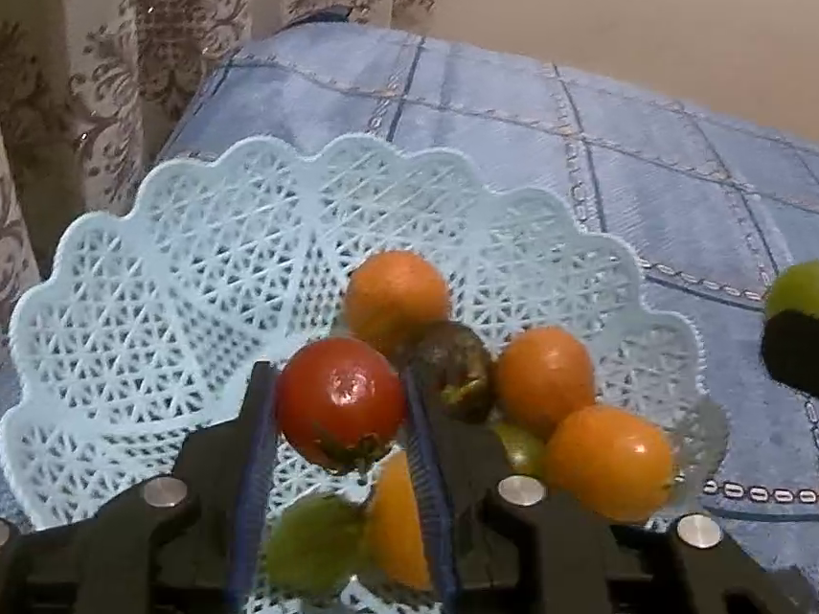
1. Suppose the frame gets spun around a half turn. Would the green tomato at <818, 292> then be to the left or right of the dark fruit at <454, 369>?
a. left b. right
a
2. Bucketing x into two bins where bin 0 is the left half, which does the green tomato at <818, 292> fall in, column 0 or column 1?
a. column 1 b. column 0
a
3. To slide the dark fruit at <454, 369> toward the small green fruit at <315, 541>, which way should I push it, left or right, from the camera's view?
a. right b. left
b
